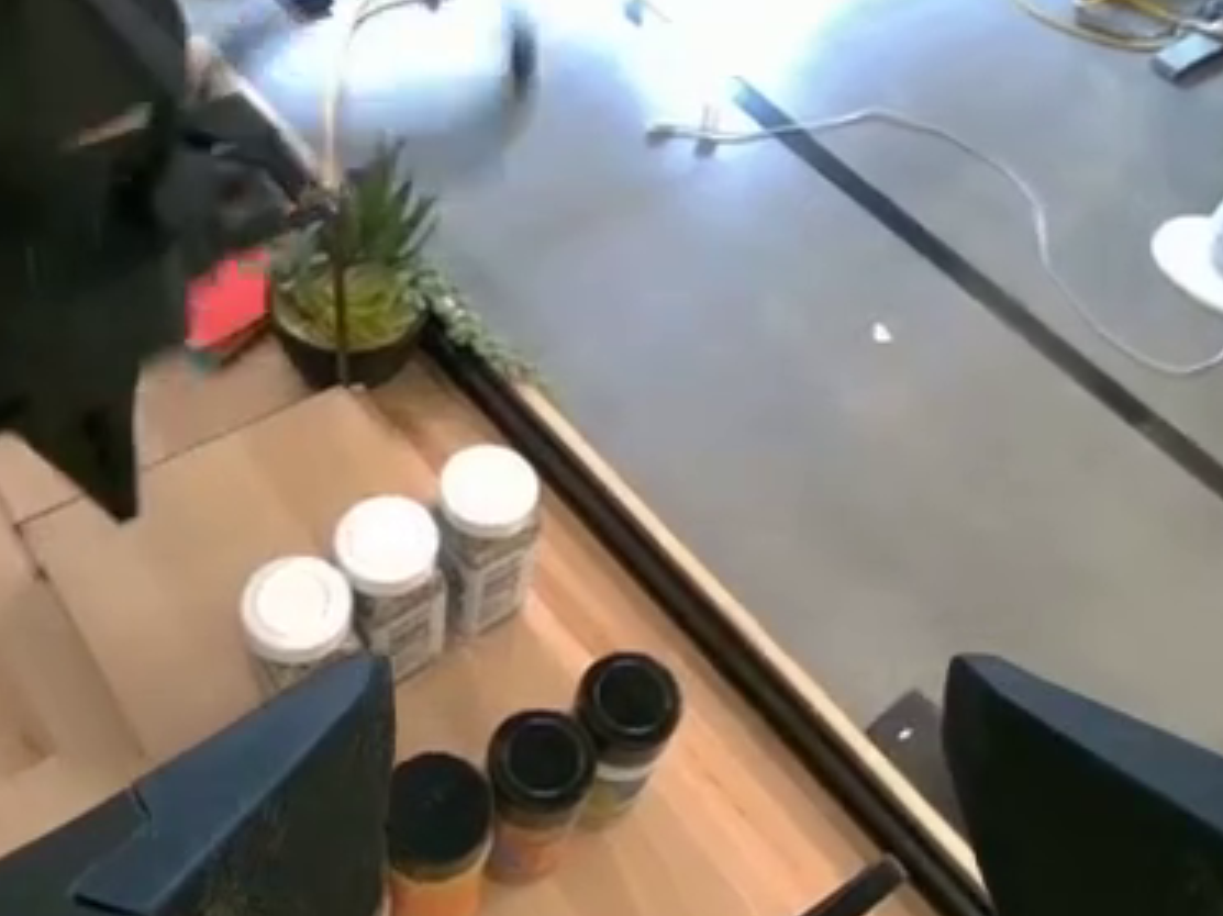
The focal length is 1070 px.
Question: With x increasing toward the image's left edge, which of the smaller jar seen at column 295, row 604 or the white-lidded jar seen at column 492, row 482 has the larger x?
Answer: the smaller jar

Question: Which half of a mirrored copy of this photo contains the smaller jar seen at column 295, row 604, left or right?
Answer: right

